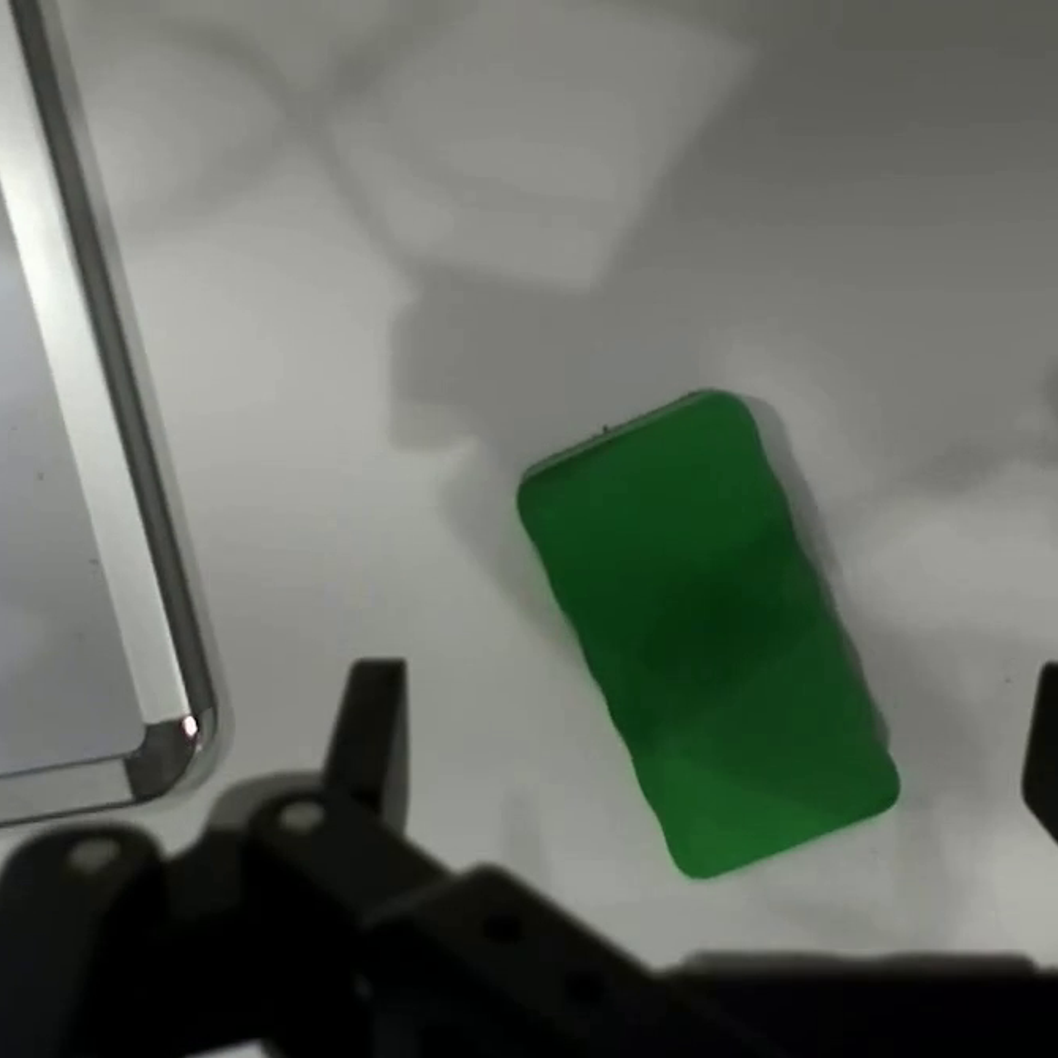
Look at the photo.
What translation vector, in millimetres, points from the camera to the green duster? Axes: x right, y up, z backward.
(48, -13, -259)
